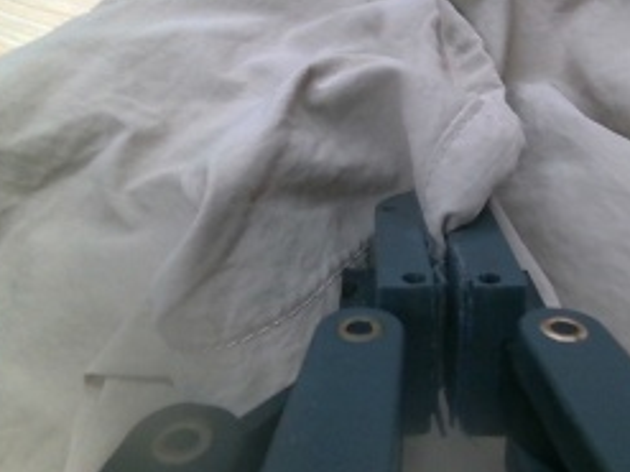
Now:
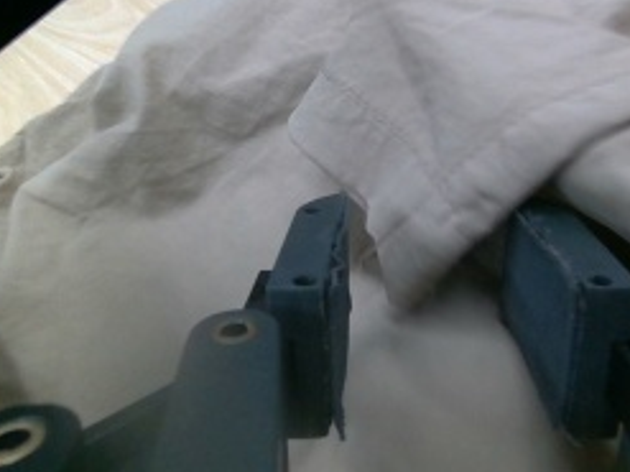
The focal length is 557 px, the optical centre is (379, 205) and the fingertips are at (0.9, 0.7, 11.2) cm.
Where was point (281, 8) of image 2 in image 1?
[67, 74]
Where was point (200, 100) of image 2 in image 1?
out of view
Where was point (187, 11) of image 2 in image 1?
out of view
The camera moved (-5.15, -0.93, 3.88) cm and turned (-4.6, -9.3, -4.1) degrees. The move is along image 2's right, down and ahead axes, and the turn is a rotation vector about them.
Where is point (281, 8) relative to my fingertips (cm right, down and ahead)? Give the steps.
In image 1: (67, 74)
Lens distortion: small
Corrected for the turn = (67, 74) rotated by (4.6, 9.3, 4.1) degrees = (182, 19)
Disparity in x = 182 - 281 = -99 px
Pixels from centre = 182 - 379 = -197 px
Depth = (focal length * move right - pixels from centre * move ahead) / disparity = (557 * (-5.15) - (-197) * 3.88) / (-99) = (-2868.55 - (-764.36)) / (-99) = -2104.19 / (-99) = 21.3 cm
Right of the camera = (x - centre x) * depth / focal length = (281 - 379) * 21.3 / 557 = -3.7 cm
Down from the camera = (y - centre y) * depth / focal length = (8 - 205) * 21.3 / 557 = -7.5 cm
From the fingertips = (right, down, depth) - fingertips = (-3.7, -7.5, 21.3) - (0.9, 0.7, 11.2) = (-4.6, -8.2, 10.1) cm
Is that point where the fingertips would close? no
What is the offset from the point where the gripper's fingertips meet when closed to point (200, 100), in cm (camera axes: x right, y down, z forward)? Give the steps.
In image 1: out of view, so can't triangulate
Depth ≈ 20.2 cm
Right of the camera = (x - centre x) * depth / focal length = (200 - 379) * 20.2 / 557 = -6.5 cm
Down from the camera = (y - centre y) * depth / focal length = (100 - 205) * 20.2 / 557 = -3.8 cm
From the fingertips = (right, down, depth) - fingertips = (-6.5, -3.8, 20.2) - (0.9, 0.7, 11.2) = (-7.4, -4.5, 9.0) cm
Is that point where the fingertips would close? no
